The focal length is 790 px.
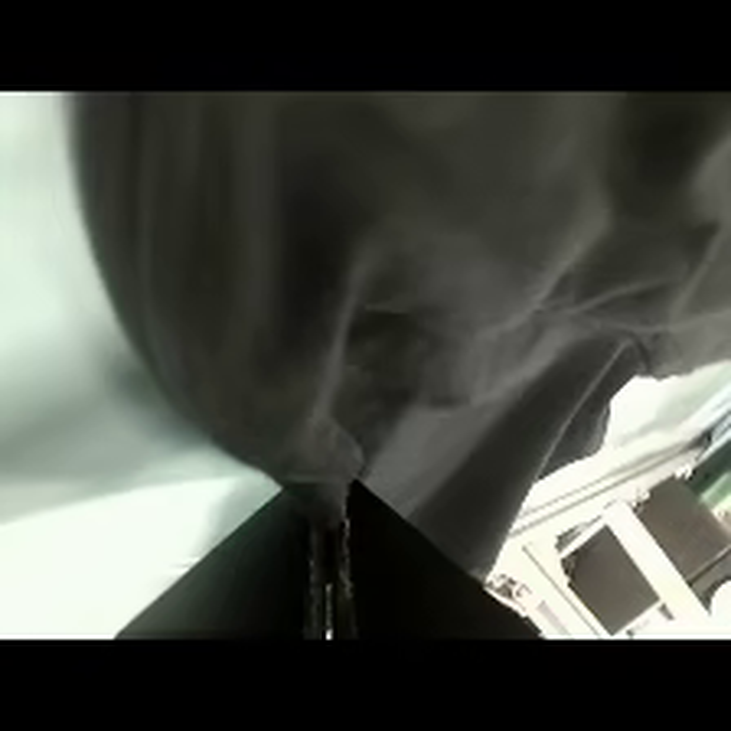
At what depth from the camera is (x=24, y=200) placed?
0.08 m

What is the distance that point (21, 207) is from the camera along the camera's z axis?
0.08m

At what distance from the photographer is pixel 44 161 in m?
0.08

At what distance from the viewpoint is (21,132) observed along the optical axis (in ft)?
0.26

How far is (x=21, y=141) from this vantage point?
7.9cm

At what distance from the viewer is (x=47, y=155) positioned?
0.268 feet

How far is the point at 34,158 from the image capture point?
0.08 meters
